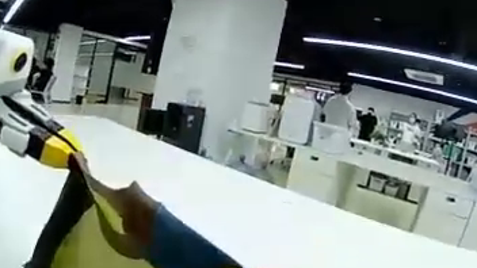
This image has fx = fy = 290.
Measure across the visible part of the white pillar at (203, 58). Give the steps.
Real size ≈ 138.3 cm
Edge pixels: (162, 49), (272, 74)
Size in pixels = sqrt((272 - 162)^2 + (74 - 49)^2) = 113 px
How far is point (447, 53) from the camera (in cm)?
373.6
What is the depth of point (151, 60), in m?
3.56
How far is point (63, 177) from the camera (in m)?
0.67
